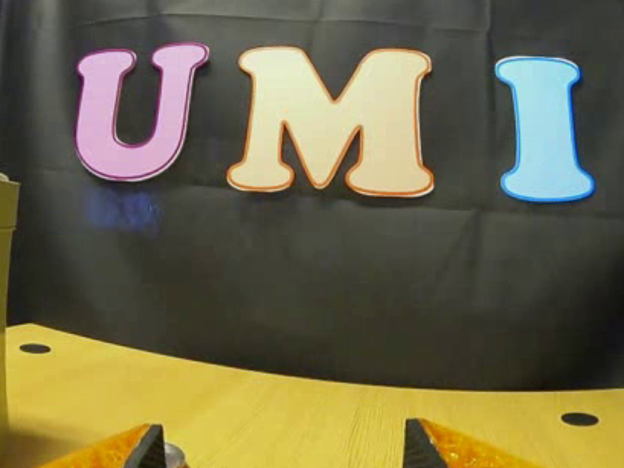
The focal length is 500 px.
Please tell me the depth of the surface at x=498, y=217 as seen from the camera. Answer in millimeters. Approx. 753 mm
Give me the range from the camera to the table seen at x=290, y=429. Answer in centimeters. Approx. 55.6 cm
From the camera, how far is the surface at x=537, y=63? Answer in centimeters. Approx. 76.4 cm
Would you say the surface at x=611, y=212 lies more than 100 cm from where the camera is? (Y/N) N
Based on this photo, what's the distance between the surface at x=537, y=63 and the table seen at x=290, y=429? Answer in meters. Approx. 0.761 m
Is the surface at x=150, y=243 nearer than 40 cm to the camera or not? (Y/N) N
